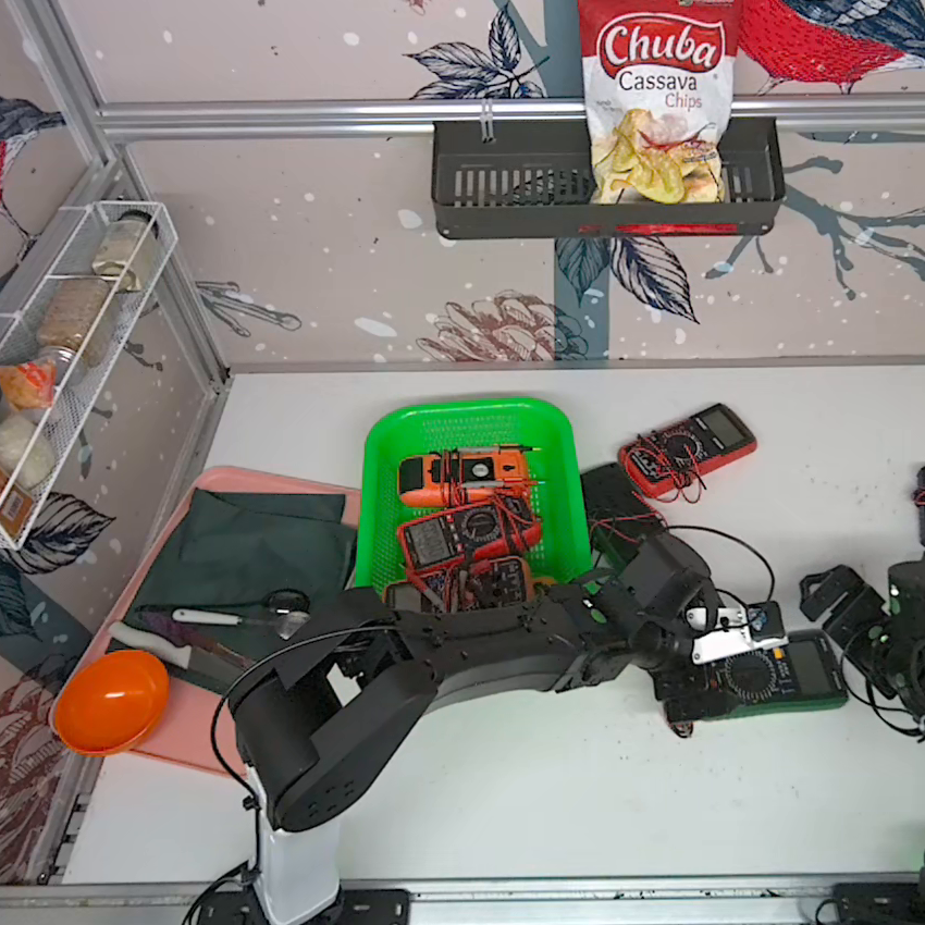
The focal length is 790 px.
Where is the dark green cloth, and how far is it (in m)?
(221, 543), 1.018 m
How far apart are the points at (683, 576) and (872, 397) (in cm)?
65.9
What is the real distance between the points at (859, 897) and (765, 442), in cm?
57.1
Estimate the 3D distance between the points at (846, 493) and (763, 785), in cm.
41.1
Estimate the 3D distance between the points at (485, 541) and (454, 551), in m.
0.040
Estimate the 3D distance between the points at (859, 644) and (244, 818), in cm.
56.7
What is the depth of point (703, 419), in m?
1.123
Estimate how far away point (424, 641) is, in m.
0.520
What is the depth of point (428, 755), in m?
0.858
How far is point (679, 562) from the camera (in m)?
0.687
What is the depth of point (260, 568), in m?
1.000
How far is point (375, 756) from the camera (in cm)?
47.1
